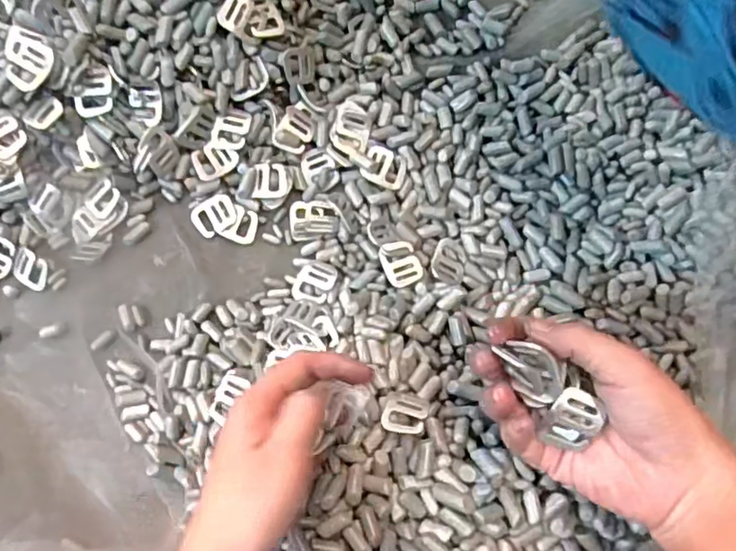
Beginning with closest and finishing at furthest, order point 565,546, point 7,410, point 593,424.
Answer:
1. point 593,424
2. point 565,546
3. point 7,410

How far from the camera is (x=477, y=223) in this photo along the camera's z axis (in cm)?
45.3

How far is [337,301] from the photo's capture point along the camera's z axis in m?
0.428

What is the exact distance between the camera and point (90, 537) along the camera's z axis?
39.4 centimetres

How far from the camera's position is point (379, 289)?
436 mm

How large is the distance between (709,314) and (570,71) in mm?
212

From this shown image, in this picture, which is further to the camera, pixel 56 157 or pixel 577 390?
pixel 56 157

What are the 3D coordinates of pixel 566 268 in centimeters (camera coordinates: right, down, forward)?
(14.1, -0.5, 44.0)

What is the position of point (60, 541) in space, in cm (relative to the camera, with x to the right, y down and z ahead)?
(-20.9, 18.1, 39.2)

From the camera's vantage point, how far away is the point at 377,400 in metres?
0.385

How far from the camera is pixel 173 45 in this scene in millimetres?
414

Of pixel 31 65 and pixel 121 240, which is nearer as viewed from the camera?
pixel 31 65

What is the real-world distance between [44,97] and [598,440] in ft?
1.349

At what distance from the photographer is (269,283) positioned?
0.439 metres

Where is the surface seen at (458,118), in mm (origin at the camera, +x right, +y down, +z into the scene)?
(69, -121, 467)

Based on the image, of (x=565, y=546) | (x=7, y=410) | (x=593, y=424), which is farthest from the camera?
(x=7, y=410)

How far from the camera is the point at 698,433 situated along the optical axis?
0.289 meters

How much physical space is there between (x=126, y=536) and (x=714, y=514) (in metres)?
0.342

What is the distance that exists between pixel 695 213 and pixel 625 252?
54 millimetres

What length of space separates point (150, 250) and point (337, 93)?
0.187 m

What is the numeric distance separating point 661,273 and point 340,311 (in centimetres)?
23.1

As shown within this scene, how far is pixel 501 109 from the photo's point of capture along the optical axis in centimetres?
47.3

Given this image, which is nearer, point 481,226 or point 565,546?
point 565,546
